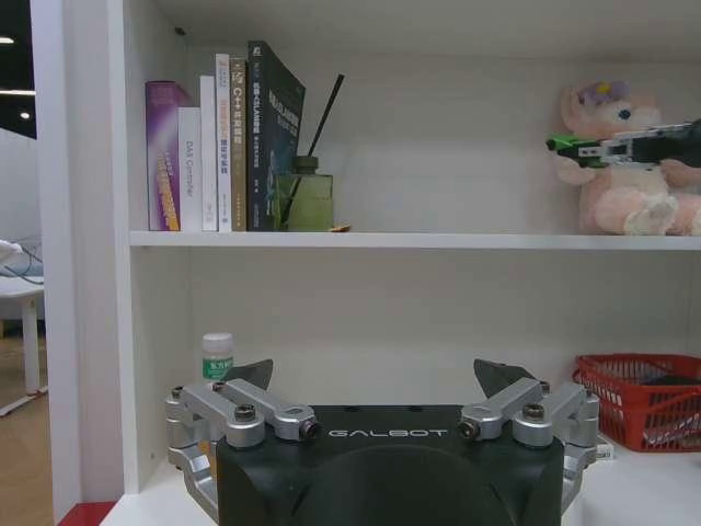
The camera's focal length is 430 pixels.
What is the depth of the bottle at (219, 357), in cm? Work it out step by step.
Real size ≈ 3.9 cm
Edges: (203, 357), (232, 357)
Size in the image = 232 - 203 = 29 px
Distance = focal length * real size / size in the image = 430 * 3.9 / 29 = 57.8 cm
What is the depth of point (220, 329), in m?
0.79
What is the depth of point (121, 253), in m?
0.48
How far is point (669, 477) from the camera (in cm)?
61.6
